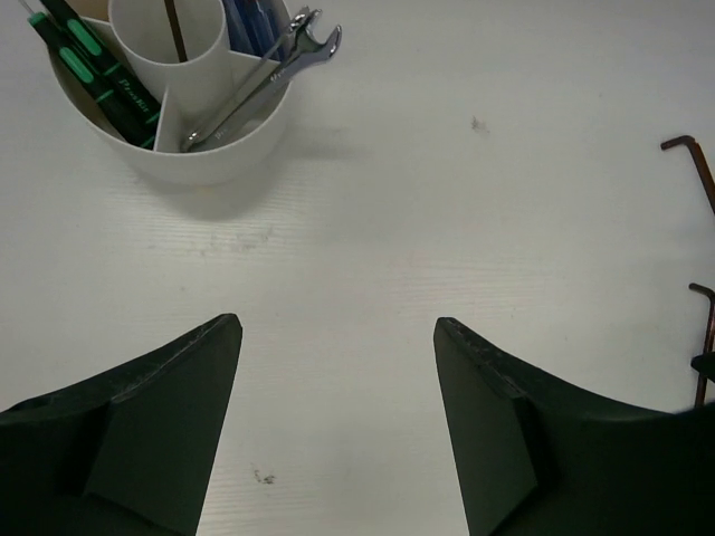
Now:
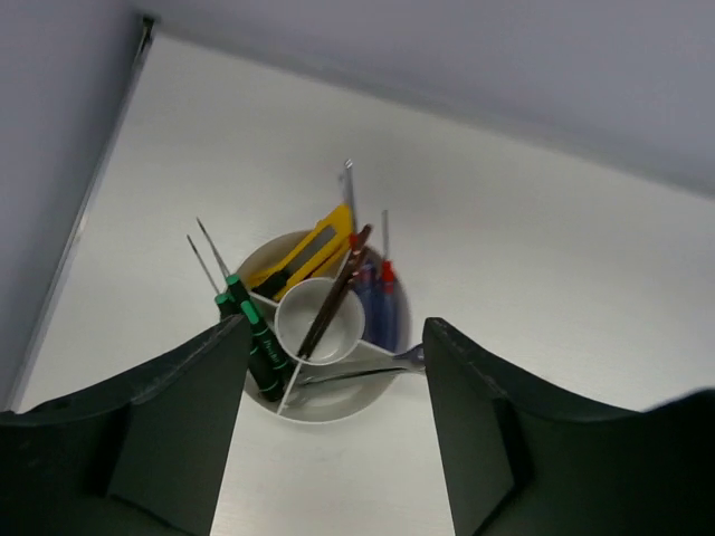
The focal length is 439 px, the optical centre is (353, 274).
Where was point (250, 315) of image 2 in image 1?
[88, 41]
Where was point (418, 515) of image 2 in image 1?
[368, 283]
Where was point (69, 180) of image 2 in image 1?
out of view
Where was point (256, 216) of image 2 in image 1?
out of view
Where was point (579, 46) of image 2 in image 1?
out of view
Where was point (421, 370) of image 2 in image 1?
[312, 69]
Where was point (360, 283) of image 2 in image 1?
out of view
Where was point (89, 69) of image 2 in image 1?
out of view
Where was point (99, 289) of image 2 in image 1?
out of view
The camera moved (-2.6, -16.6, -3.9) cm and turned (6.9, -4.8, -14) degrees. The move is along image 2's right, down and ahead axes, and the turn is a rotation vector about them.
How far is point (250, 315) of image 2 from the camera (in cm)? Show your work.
In image 1: (88, 41)
Lens distortion: small
Corrected for the turn = (88, 41) rotated by (-6.9, 4.8, 14) degrees = (200, 66)
Parallax in y = 66 - 315 = -249 px
Pixels from centre = 66 - 274 = -208 px
Depth = (focal length × move down - pixels from centre × move ahead) / parallax = (439 × (-16.6) - (-208) × (-3.9)) / (-249) = (-7287.4 - 811.2) / (-249) = -8098.6 / (-249) = 32.5 cm
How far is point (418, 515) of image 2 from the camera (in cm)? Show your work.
In image 1: (368, 283)
Lens distortion: small
Corrected for the turn = (368, 283) rotated by (-6.9, 4.8, 14) degrees = (396, 344)
Parallax in y = 344 - 515 = -171 px
Pixels from centre = 344 - 274 = 70 px
Depth = (focal length × move down - pixels from centre × move ahead) / parallax = (439 × (-16.6) - 70 × (-3.9)) / (-171) = (-7287.4 - (-273)) / (-171) = -7014.4 / (-171) = 41.0 cm
